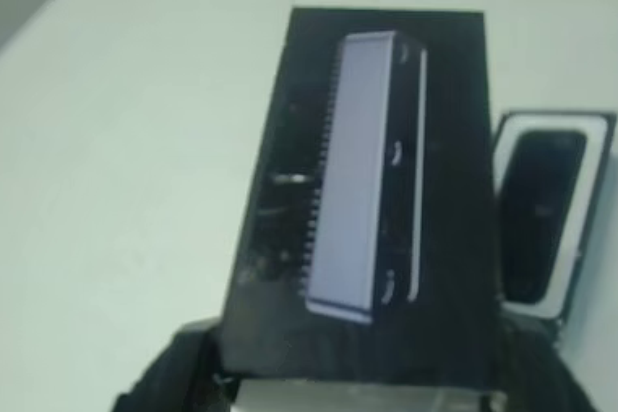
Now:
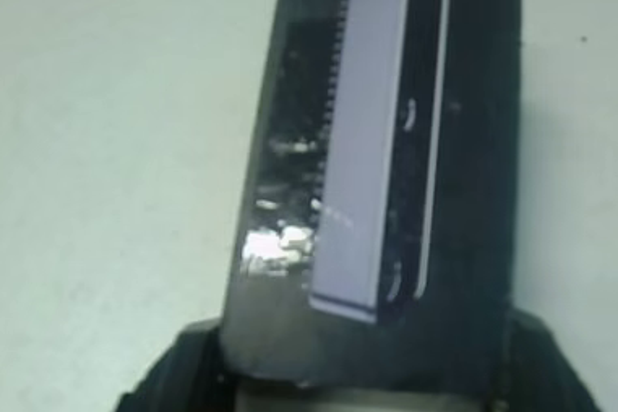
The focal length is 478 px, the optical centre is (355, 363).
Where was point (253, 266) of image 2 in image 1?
moved
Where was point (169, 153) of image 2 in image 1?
hidden
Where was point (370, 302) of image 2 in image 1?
moved
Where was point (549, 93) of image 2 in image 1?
out of view
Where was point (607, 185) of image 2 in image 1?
out of view
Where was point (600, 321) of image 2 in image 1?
out of view
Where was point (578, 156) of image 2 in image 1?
out of view
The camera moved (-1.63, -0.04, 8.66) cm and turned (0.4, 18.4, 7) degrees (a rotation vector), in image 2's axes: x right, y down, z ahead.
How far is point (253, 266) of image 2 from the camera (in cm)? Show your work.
In image 1: it moved, so can't triangulate
Depth: about 9.5 cm
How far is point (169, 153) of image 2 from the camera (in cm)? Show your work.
In image 1: hidden, so can't triangulate
Depth: about 14.3 cm
